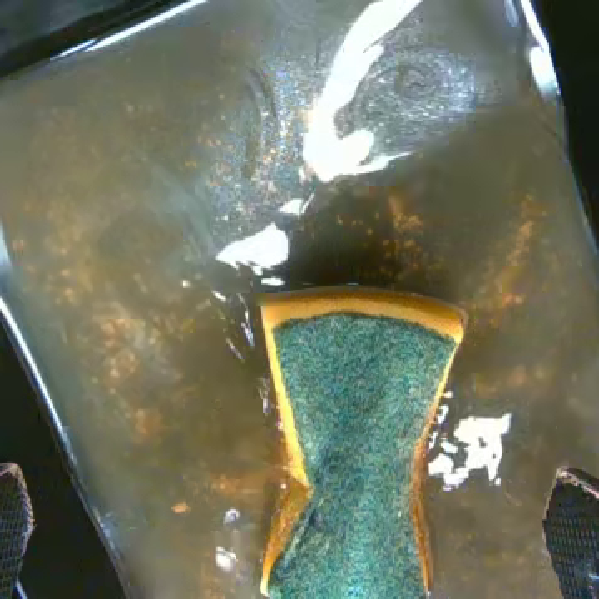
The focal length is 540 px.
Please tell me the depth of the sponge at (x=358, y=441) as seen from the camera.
Looks like 14.4 cm.
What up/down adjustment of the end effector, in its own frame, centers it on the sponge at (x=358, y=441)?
You'd move 2.4 cm down.
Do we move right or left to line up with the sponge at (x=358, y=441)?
My answer: right.
